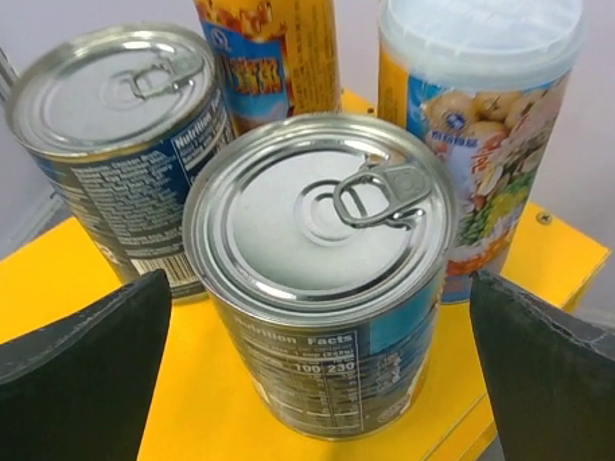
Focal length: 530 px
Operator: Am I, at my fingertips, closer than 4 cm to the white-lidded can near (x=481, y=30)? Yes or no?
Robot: no
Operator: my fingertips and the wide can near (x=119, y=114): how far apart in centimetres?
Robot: 11.2
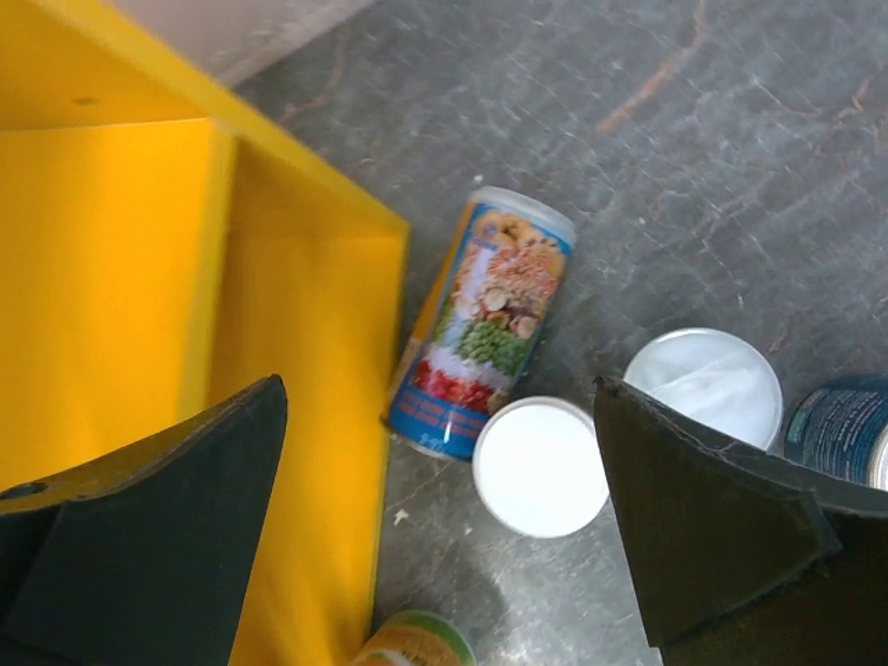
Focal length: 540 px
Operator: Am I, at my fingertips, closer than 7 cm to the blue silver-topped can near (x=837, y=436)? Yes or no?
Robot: no
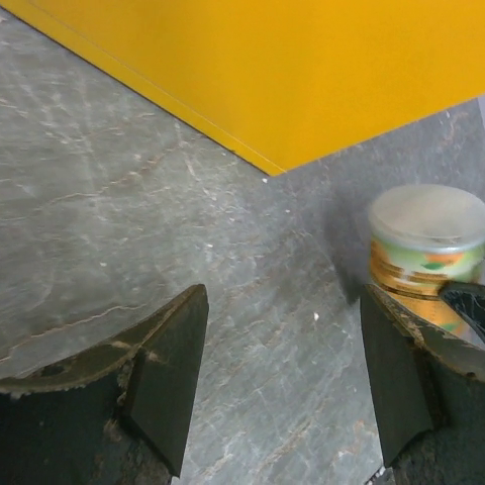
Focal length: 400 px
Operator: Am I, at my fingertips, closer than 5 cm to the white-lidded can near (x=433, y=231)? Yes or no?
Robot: no
